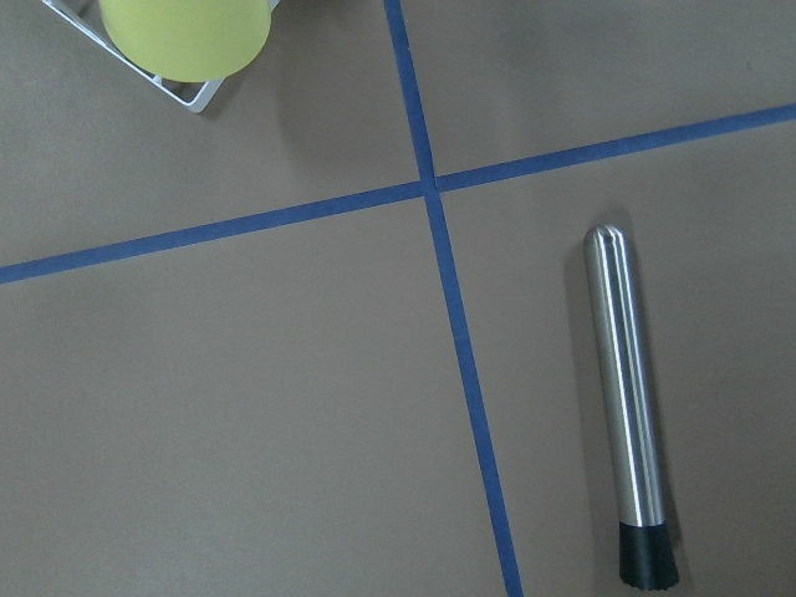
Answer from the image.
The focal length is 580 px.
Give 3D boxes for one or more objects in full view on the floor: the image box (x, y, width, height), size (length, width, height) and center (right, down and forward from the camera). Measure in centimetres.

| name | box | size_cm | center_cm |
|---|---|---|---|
| silver metal rod | [585, 225, 80, 302] | [17.3, 2.8, 2.0] | [13.2, 4.5, 34.2] |

